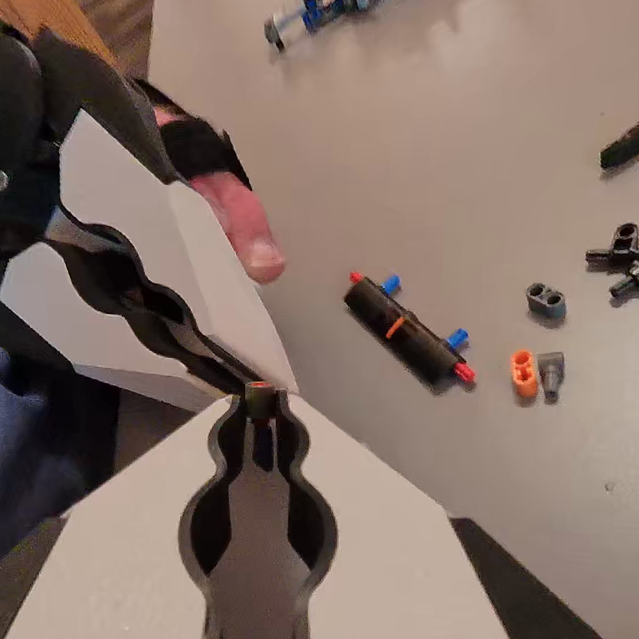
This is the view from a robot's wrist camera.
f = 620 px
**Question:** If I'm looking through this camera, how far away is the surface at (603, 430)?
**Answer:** 21.2 centimetres

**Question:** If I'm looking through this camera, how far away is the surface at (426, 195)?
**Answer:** 32.6 centimetres

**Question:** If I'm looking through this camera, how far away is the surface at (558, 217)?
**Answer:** 28.2 centimetres

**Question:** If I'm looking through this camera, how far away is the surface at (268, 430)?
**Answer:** 15.2 centimetres

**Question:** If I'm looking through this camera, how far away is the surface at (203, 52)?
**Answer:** 56.0 centimetres

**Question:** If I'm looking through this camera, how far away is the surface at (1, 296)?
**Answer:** 19.6 centimetres

